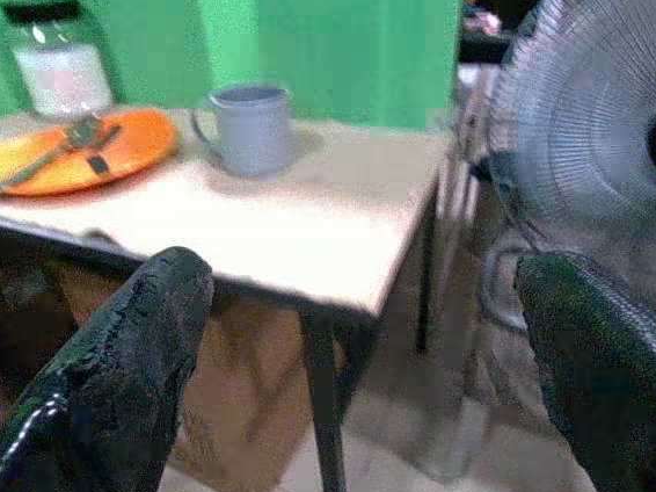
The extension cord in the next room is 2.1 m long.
[request] Please report the distance between the lens and the pale table located at (311, 221). Reply in plain English.
[reply] About 16.7 inches.
[request] Range to the spot at pixel (339, 484)? Reply in plain English.
[reply] That's 22.7 inches.
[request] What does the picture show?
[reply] A gripper faces a pale table holding a mug, a plate with utensils and a jar, with a fan standing to the right.
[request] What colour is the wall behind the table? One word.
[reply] Green
[request] i need the depth for the spot at pixel (29, 149)
Reply in plain English.
[reply] Estimated at 22.6 inches.
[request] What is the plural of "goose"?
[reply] Geese
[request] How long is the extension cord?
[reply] 2.1 m
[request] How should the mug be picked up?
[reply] By its handle, keeping it upright
[request] Depth-wise, the grey handled mug located at (248, 129) or the flat orange plate located at (138, 138): which comes first? Reply in plain English.
[reply] Pretty sure it's the grey handled mug.
